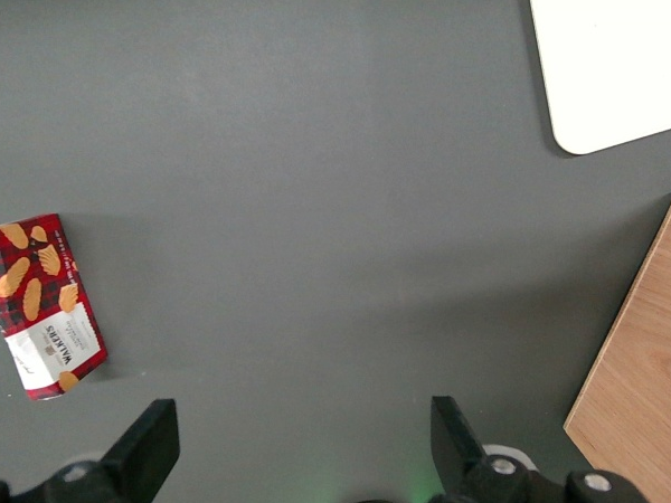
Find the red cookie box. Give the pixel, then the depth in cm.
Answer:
[36, 306], 52.3 cm

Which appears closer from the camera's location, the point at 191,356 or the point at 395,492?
the point at 191,356

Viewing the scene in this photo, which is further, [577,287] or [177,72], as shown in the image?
[577,287]

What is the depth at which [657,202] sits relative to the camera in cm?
53.5

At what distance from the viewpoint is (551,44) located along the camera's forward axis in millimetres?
493

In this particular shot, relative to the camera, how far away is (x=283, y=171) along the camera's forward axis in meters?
0.543

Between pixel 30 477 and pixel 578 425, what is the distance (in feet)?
2.690

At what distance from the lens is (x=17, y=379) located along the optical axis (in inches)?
24.80

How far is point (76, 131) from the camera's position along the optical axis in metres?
0.540

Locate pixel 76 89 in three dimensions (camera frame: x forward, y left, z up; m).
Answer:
(0.529, 0.315, 0.197)

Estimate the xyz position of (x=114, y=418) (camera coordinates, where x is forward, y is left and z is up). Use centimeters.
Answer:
(64.0, 33.2, -25.2)

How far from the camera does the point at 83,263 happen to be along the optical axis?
0.583 metres

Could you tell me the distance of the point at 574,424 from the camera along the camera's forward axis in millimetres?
575

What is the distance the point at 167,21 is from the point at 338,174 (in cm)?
26.6

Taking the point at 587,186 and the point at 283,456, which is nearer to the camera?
the point at 587,186

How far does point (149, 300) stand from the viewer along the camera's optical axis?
59.1 centimetres

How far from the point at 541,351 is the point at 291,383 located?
34.9 cm

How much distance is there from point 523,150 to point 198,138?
1.302ft
